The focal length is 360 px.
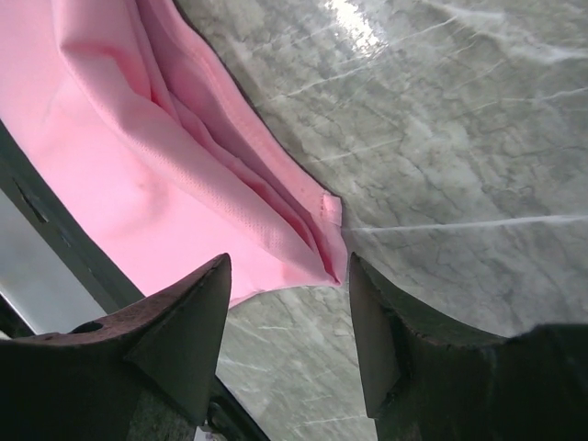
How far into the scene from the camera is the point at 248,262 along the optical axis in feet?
0.704

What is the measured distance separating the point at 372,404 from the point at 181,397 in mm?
51

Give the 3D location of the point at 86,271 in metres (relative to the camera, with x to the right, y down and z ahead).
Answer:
(-0.239, 0.059, 0.399)

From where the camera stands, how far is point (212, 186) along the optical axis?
159mm

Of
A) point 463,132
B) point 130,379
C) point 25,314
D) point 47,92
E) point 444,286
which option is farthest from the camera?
point 25,314

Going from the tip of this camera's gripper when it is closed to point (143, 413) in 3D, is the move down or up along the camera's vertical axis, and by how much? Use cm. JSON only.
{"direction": "down", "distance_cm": 2.1}

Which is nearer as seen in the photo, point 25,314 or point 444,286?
point 444,286

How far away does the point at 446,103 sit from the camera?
0.137 metres

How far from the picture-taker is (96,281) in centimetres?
40.1

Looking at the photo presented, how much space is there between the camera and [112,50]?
0.505ft

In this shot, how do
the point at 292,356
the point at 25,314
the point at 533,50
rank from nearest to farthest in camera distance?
the point at 533,50 → the point at 292,356 → the point at 25,314

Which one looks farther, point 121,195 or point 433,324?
point 121,195

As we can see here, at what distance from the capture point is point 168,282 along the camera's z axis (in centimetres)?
25.9

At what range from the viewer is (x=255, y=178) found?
0.635 feet

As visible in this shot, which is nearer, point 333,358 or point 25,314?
point 333,358

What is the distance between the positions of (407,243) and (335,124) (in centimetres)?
6.7

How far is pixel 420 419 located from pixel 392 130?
0.379 ft

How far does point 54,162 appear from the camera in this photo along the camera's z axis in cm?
23.8

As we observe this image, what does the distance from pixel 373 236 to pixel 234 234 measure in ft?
0.260

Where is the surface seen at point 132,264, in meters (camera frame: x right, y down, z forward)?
(-0.122, 0.033, 0.262)

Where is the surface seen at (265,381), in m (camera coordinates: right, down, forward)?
(-0.031, 0.143, 0.315)

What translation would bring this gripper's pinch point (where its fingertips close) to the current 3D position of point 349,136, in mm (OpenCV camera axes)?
(27, -56, 15)

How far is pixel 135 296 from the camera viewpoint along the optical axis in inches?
14.58

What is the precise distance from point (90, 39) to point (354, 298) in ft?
0.488

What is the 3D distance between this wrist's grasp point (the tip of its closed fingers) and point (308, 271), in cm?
3.1

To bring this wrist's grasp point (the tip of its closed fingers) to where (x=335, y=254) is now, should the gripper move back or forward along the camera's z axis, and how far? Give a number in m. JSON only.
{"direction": "forward", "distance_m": 0.040}

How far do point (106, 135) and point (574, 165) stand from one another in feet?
0.725
